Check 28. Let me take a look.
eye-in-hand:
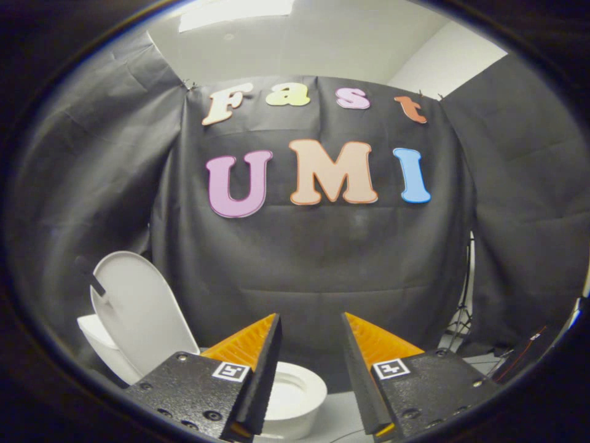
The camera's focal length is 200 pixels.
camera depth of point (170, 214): 27.8 in
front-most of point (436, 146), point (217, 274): Point (217, 274)
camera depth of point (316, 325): 24.1 in
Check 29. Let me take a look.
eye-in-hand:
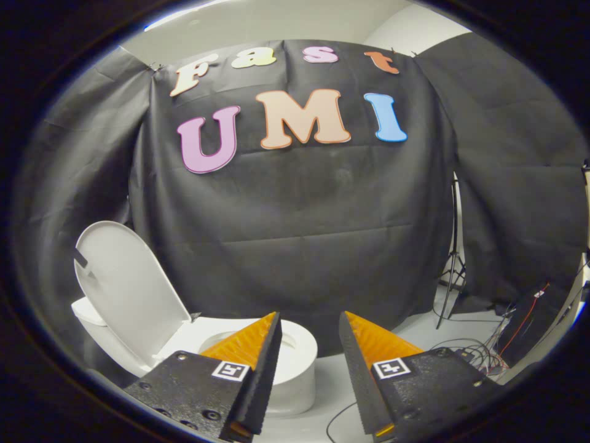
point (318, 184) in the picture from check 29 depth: 26.4 in
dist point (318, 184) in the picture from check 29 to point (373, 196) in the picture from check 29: 8.2 in
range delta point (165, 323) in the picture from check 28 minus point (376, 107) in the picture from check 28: -17.4 in
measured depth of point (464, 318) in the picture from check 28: 26.1 in
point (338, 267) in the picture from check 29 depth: 26.7 in
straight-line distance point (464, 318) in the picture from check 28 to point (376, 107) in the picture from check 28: 58.4 in
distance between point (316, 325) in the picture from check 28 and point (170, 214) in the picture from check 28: 29.9 in
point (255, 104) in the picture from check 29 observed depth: 25.8 in
